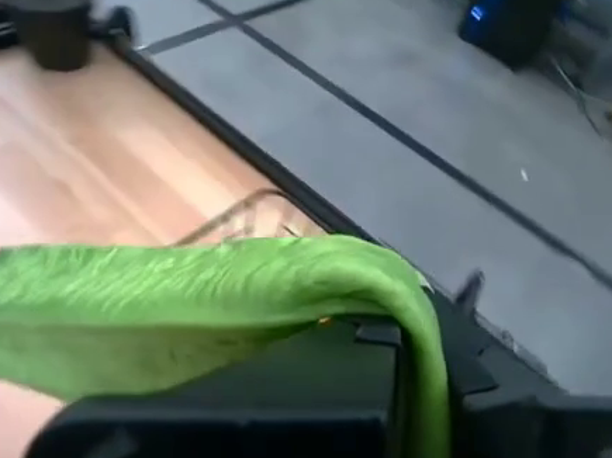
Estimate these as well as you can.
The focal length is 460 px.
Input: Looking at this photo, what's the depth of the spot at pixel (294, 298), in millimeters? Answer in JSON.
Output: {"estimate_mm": 89}
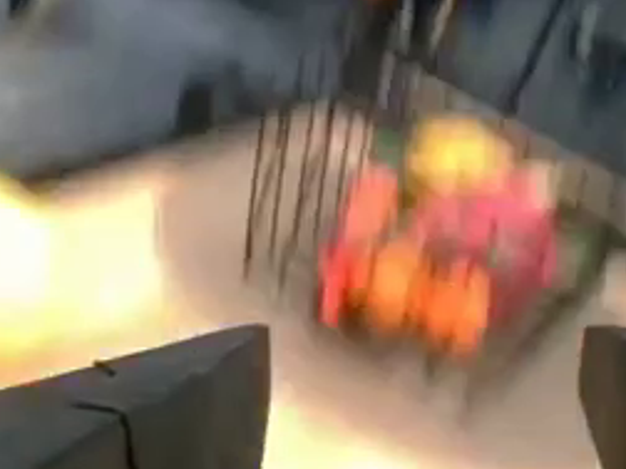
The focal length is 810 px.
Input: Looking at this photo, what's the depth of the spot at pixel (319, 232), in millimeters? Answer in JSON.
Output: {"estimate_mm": 654}
